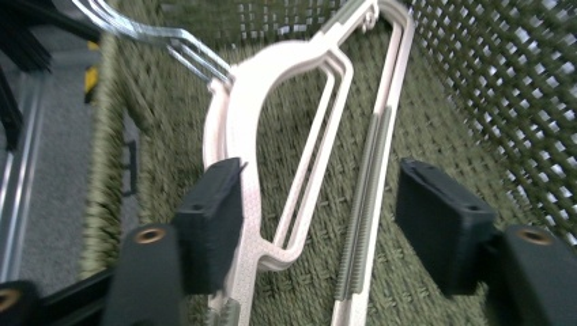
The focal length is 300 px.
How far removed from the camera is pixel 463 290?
0.07 m

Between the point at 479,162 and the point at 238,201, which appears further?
the point at 479,162

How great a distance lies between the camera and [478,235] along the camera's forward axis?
66mm

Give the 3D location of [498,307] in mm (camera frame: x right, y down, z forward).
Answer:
(44, 31, 62)

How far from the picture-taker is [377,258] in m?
0.20

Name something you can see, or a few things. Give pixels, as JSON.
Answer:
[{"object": "white hangers", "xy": [300, 136]}]

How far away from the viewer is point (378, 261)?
203 mm

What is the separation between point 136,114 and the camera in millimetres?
150

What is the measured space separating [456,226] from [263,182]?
169 millimetres

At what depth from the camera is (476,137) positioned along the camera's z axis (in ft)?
0.83

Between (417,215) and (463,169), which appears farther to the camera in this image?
(463,169)

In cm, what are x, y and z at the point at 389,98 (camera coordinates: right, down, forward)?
(9.1, -5.8, 26.5)

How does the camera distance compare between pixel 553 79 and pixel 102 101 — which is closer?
pixel 102 101

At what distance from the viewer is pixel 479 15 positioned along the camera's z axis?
23.0 centimetres

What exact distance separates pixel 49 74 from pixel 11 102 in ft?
0.60

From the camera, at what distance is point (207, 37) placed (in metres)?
0.28

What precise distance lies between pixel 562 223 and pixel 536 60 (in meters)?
0.11

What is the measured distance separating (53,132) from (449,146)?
3.725 feet
